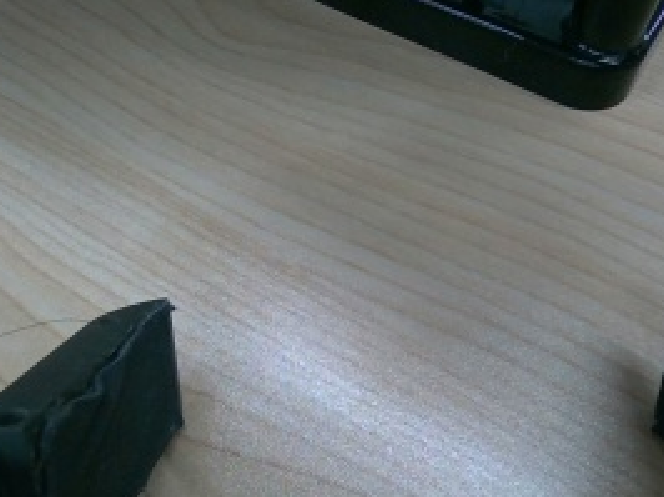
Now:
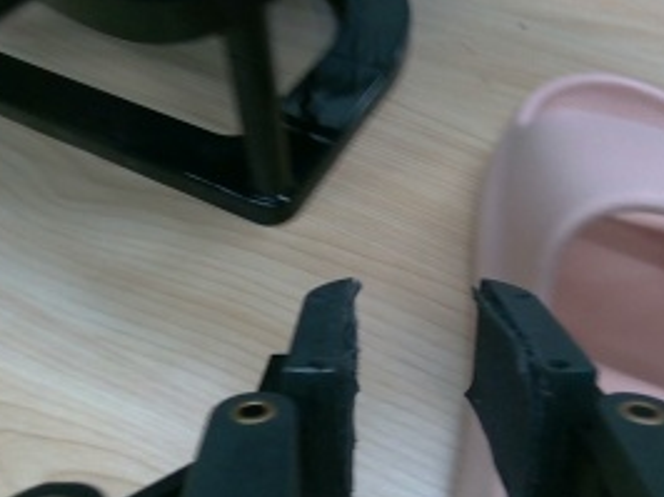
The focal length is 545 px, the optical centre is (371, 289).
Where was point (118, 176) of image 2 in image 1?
[314, 11]
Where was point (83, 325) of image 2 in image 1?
[283, 247]
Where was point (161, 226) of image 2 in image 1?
[394, 91]
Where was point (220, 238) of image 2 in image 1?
[500, 119]
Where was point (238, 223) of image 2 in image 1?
[525, 97]
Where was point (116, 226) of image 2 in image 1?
[319, 86]
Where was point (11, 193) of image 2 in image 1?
[147, 26]
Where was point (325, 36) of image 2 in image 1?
out of view
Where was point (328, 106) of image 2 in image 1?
out of view
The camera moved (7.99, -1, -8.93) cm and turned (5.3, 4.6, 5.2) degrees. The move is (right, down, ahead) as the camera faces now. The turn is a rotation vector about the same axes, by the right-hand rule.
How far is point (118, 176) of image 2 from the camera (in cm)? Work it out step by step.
Match in image 1: (314, 11)
Lens distortion: small
With the camera's turn undone = (314, 11) rotated by (-5.3, -4.6, -5.2) degrees = (250, 77)
Disparity in x = 250 - 118 = 132 px
Pixels from centre = 250 - 371 = -121 px
Depth = (focal length * move right - pixels from centre * move ahead) / disparity = (545 * 7.99 - (-121) * (-8.93)) / 132 = (4354.55 - 1080.53) / 132 = 3274.02 / 132 = 24.8 cm
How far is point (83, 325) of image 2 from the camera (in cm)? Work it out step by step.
Match in image 1: (283, 247)
Lens distortion: small
With the camera's turn undone = (283, 247) rotated by (-5.3, -4.6, -5.2) degrees = (236, 307)
Disparity in x = 236 - 83 = 153 px
Pixels from centre = 236 - 371 = -135 px
Depth = (focal length * move right - pixels from centre * move ahead) / disparity = (545 * 7.99 - (-135) * (-8.93)) / 153 = (4354.55 - 1205.55) / 153 = 3149 / 153 = 20.6 cm
